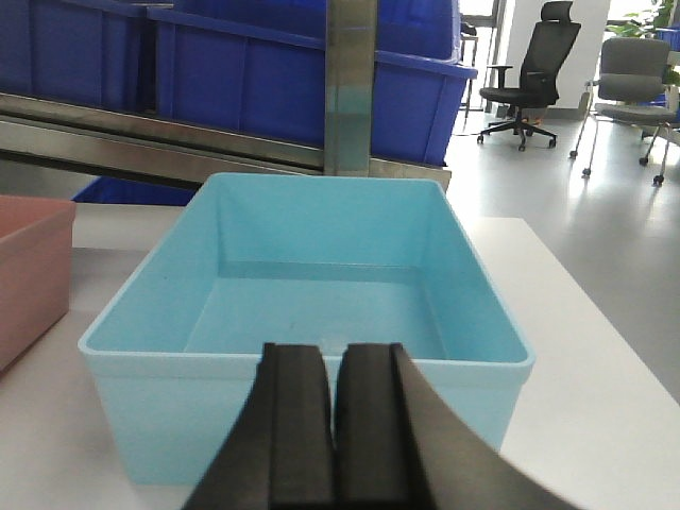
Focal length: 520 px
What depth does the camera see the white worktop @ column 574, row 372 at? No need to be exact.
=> roughly 44 cm
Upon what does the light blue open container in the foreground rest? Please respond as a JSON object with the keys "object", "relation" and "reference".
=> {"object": "light blue open container", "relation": "on", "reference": "white work surface"}
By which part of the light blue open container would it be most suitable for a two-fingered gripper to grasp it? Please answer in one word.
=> Rim
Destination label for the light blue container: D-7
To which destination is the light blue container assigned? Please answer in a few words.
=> Destination D-7
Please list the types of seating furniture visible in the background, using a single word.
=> Chairs
